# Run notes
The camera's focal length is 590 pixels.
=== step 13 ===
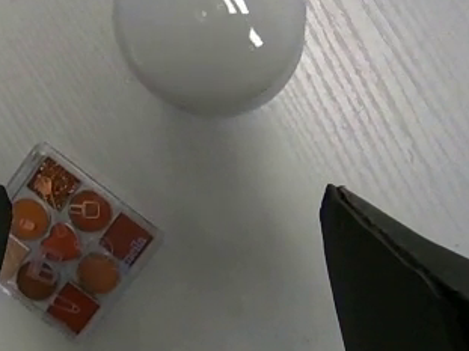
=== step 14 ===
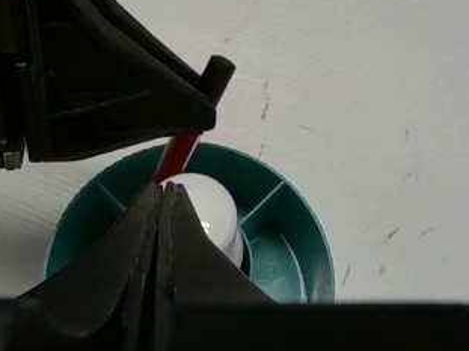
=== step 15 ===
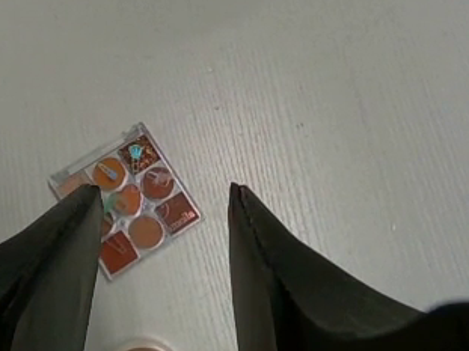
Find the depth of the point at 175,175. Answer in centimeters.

35.5

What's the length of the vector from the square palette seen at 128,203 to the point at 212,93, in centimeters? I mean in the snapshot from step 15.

8.7

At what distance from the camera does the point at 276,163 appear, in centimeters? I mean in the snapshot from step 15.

36.8

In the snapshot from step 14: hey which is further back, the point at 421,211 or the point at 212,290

point at 421,211

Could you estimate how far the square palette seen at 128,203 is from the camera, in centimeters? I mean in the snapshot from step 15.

34.6

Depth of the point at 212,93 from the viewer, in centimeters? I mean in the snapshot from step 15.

37.0

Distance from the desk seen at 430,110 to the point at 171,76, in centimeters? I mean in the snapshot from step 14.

26.6

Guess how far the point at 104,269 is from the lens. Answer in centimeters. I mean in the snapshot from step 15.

33.6

